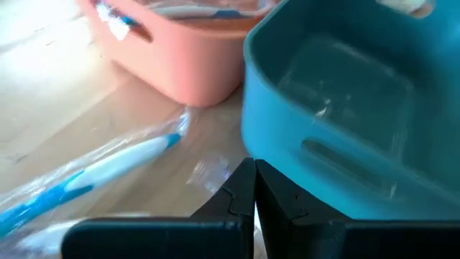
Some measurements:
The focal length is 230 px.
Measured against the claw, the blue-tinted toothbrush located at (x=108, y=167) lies left.
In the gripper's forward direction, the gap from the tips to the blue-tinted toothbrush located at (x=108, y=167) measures 2.6 cm.
